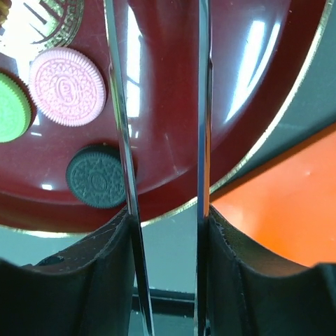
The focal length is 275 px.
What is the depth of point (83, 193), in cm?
18.8
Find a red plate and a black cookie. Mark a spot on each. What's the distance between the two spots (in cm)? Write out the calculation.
Red plate: at (254, 84), depth ≈ 15.8 cm
Black cookie: at (95, 176), depth ≈ 18.1 cm
Offset across the image ≈ 11.2 cm
Depth offset = 18.1 - 15.8 = 2.3 cm
Total distance = √(offset across the image² + depth offset²) = √(11.2² + 2.3²) = 11.4 cm
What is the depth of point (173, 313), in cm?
28.8
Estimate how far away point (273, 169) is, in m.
0.188
